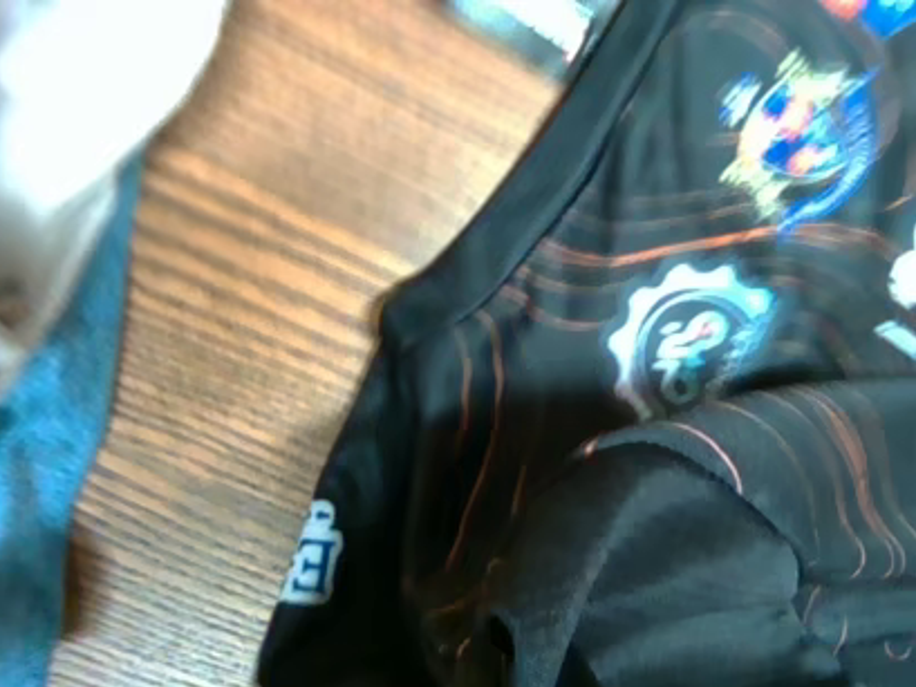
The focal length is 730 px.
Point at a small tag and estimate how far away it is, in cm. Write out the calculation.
Pixel: (319, 544)
Edge pixels: (302, 606), (334, 508)
Apparent size = √((334 - 302)² + (606 - 508)²) = 103 px
Actual size ≈ 2.5 cm
Distance = focal length × actual size / apparent size = 730 × 2.5 / 103 = 17.7 cm
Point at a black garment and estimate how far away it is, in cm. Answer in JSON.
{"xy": [856, 582], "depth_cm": 20.6}
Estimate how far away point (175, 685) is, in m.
0.182
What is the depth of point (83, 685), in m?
0.177
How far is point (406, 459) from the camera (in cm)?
18.4
